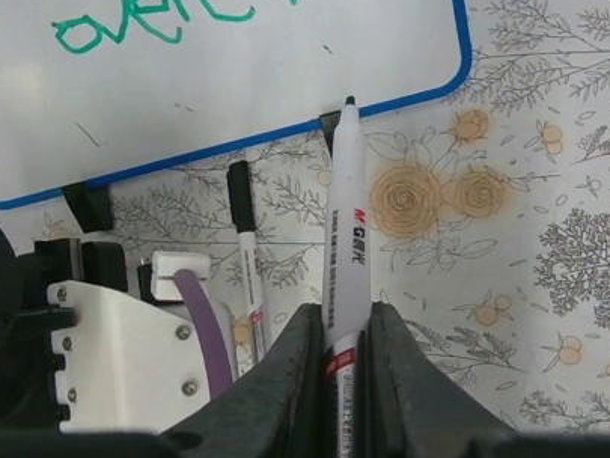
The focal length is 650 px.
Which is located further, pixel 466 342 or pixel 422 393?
pixel 466 342

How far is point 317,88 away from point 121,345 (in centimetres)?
17.8

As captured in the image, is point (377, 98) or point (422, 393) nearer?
point (422, 393)

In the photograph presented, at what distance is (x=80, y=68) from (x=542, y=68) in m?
0.251

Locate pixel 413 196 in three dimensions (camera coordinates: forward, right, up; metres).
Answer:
(0.367, 0.062, 0.018)

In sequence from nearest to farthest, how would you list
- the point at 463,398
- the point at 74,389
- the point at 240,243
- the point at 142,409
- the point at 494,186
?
the point at 463,398, the point at 142,409, the point at 74,389, the point at 494,186, the point at 240,243

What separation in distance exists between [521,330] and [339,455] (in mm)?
264

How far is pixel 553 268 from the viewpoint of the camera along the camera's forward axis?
34.4 centimetres

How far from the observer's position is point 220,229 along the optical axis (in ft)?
1.277

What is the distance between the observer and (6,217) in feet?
1.381

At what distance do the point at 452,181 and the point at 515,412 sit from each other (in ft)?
0.426

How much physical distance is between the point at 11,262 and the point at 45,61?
0.181m

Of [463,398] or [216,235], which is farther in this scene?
[216,235]

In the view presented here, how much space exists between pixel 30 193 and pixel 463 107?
0.256 metres

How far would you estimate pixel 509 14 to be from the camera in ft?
1.218

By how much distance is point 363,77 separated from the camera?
34.6cm

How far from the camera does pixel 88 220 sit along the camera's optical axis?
38.4cm

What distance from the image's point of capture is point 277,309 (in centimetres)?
37.4

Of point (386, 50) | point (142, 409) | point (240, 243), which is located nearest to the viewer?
point (142, 409)

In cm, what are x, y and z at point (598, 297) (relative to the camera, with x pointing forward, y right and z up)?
(33.7, 15.7, -3.7)

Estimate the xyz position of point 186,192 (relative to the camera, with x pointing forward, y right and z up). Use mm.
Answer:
(397, -71, 22)

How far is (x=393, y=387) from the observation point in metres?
0.095

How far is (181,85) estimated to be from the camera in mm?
350
